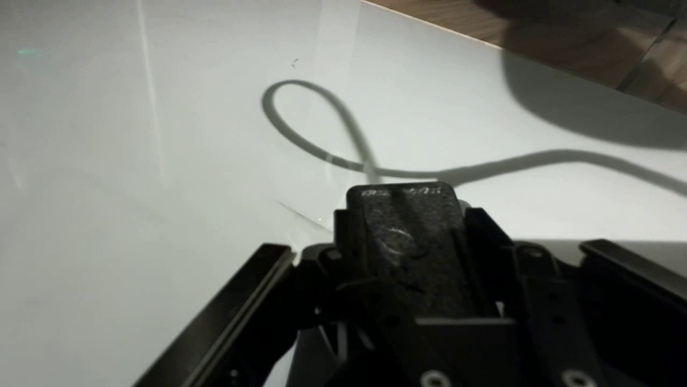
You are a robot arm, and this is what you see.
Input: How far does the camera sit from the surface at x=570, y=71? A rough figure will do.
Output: 51 cm
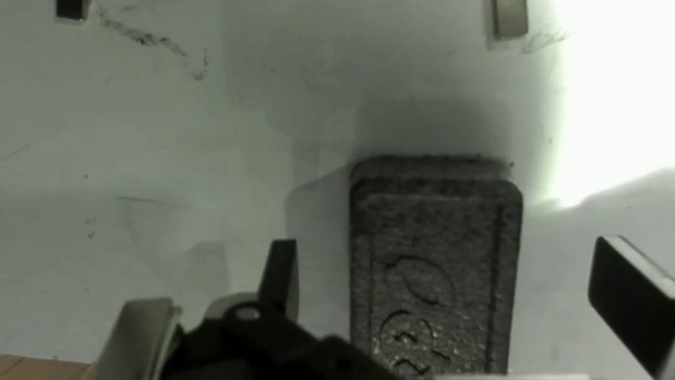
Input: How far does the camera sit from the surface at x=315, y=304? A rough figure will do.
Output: 20 cm
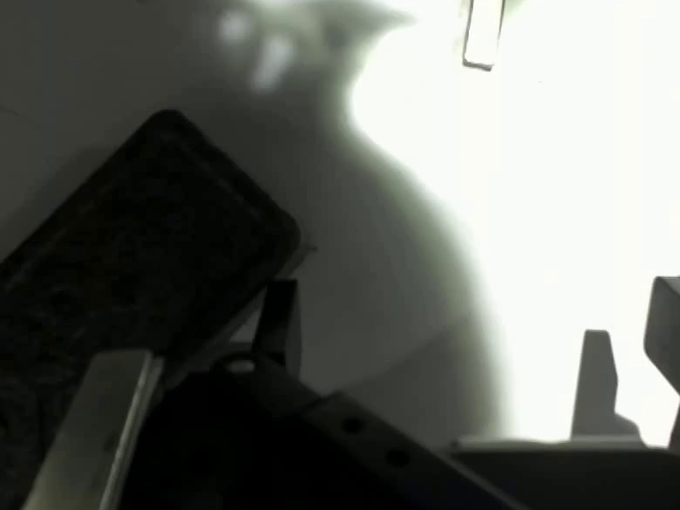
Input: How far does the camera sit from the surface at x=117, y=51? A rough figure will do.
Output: 19 cm
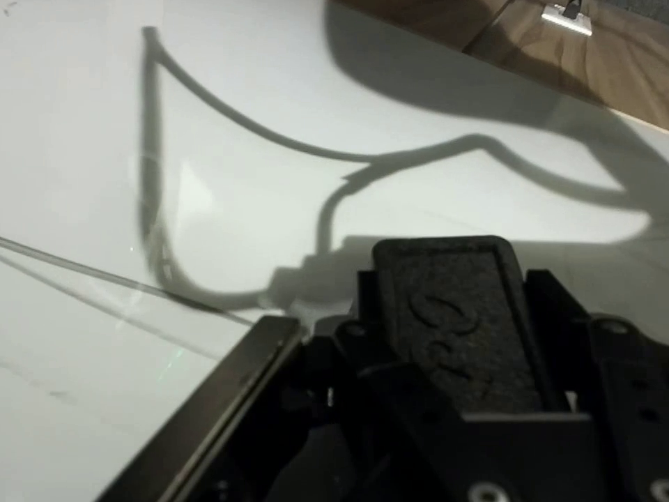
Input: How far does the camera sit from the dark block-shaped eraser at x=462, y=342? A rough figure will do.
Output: 13 cm
